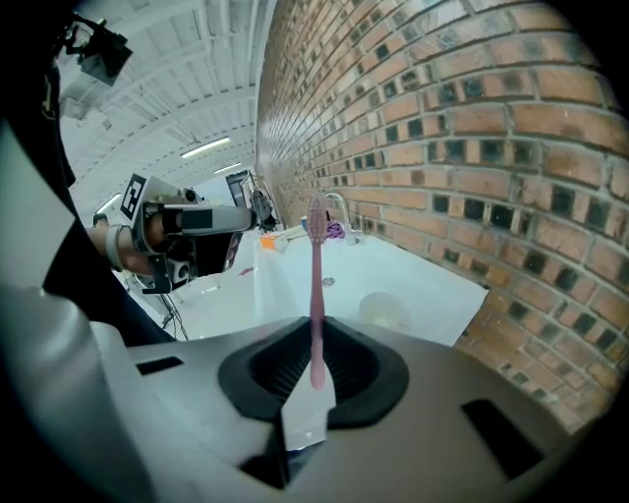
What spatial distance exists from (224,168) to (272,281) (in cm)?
613.8

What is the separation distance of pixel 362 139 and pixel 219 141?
4.074 meters

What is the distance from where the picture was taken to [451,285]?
29.4 centimetres

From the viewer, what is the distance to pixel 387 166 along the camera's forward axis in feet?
1.284

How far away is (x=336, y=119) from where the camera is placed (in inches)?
19.17

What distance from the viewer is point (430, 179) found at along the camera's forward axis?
0.286 m

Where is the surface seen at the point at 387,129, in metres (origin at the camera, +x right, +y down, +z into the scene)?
(0.199, -0.333, 0.326)

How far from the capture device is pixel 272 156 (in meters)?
1.942

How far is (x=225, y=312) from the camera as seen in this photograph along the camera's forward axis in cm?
153.6

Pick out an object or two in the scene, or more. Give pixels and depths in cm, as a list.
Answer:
- cup (386, 310): 25.2 cm

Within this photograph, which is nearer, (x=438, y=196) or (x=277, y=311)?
(x=438, y=196)

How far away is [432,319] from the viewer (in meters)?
0.257

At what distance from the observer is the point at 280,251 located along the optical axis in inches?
32.22

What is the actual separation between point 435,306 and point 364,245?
1.236ft

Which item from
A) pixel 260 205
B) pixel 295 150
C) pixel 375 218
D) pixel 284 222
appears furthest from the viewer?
pixel 284 222

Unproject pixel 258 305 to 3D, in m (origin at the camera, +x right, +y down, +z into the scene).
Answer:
(-0.175, 0.174, 0.418)

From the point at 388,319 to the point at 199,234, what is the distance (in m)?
0.308

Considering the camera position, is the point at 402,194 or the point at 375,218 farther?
the point at 375,218
